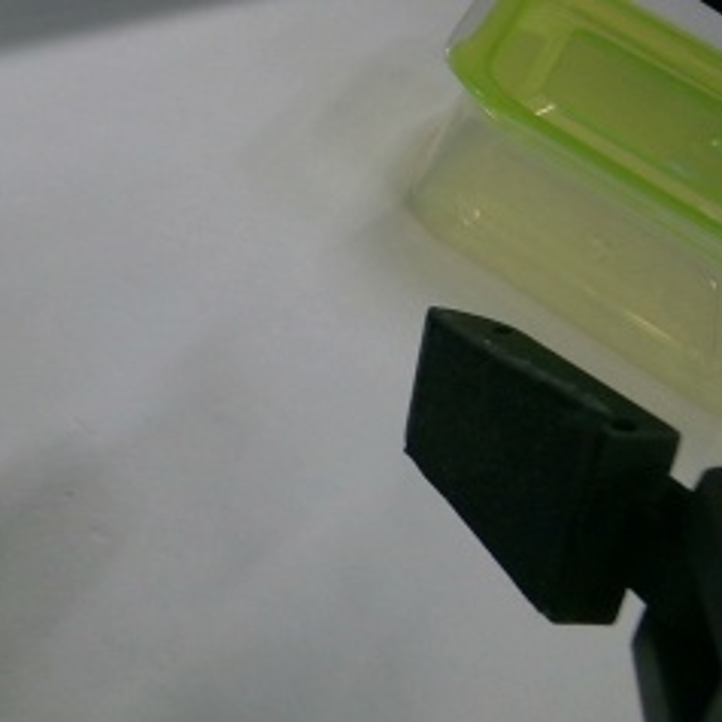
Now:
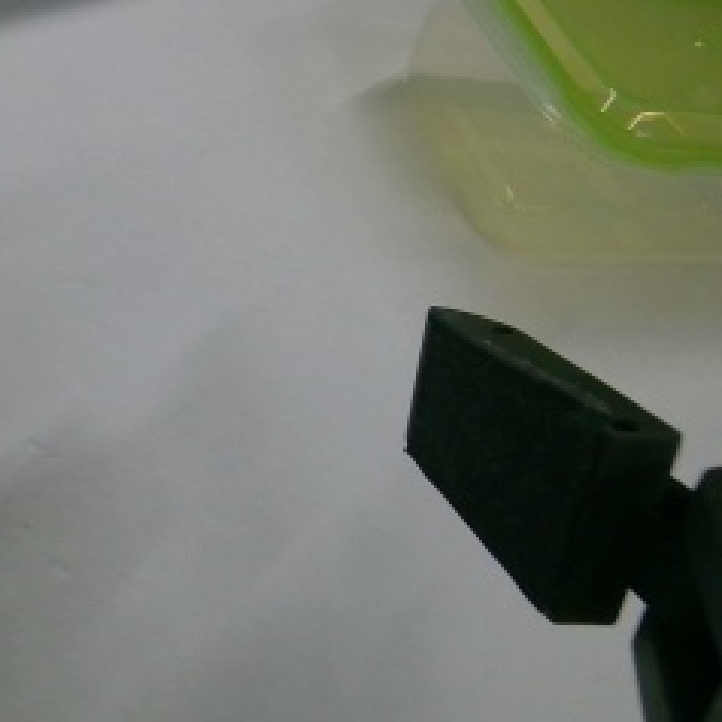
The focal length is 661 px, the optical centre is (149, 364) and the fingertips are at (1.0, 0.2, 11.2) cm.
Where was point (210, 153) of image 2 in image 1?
[222, 183]
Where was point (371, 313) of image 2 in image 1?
[372, 332]
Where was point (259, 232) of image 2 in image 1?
[265, 254]
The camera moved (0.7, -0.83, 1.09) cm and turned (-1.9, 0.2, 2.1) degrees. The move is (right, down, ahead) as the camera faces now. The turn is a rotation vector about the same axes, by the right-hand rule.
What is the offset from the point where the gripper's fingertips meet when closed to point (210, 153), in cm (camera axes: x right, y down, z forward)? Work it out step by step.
In image 1: (222, 183)
Lens distortion: small
Without the rotation = (222, 183) rotated by (1.9, -0.2, -2.1) degrees = (213, 157)
Disparity in y = 157 - 153 = 4 px, too small to triangulate
Depth by eye: about 19.2 cm
Right of the camera = (x - centre x) * depth / focal length = (210 - 149) * 19.2 / 661 = 1.8 cm
Down from the camera = (y - centre y) * depth / focal length = (153 - 364) * 19.2 / 661 = -6.1 cm
Offset = (right, down, depth) - fingertips = (1.8, -6.1, 19.2) - (1.0, 0.2, 11.2) = (0.8, -6.3, 8.0) cm
If I closed now, would that point be between the fingertips? no
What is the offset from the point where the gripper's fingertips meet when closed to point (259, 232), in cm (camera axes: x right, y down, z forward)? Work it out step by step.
In image 1: (265, 254)
Lens distortion: too large to triangulate
Depth by eye: about 17.9 cm
Right of the camera = (x - centre x) * depth / focal length = (259 - 149) * 17.9 / 661 = 3.0 cm
Down from the camera = (y - centre y) * depth / focal length = (232 - 364) * 17.9 / 661 = -3.6 cm
Offset = (right, down, depth) - fingertips = (3.0, -3.6, 17.9) - (1.0, 0.2, 11.2) = (2.0, -3.8, 6.7) cm
If I closed now, would that point be between the fingertips? no
